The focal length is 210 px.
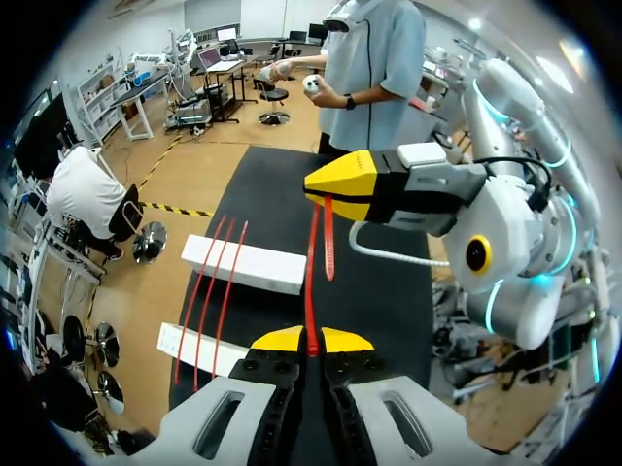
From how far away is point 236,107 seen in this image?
2.253m

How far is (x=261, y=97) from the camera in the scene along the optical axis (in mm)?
1799

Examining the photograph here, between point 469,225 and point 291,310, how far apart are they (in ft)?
1.427

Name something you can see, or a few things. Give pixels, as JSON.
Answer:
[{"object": "red tape", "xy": [309, 282]}, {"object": "spare red strips", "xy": [226, 296]}]

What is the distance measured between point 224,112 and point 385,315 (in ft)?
9.498

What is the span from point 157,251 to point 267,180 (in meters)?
1.244

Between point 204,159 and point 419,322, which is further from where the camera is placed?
point 204,159

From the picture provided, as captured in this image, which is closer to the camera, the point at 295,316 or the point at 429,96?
the point at 295,316

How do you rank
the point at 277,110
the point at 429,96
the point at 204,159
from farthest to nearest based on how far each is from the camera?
the point at 277,110 > the point at 204,159 > the point at 429,96

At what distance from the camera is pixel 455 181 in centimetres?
11.4

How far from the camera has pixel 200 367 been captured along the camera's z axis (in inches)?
11.48

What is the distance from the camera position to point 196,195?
1522 mm

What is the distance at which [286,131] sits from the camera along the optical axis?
2.056 metres

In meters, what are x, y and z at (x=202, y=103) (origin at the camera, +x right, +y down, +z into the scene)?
(-1.313, -1.592, 1.730)

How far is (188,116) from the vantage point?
180.7 centimetres

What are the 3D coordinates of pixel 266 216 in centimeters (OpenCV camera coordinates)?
(-14.4, -7.1, 59.3)

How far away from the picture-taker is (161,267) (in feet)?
3.975

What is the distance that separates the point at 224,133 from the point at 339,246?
2.162 meters
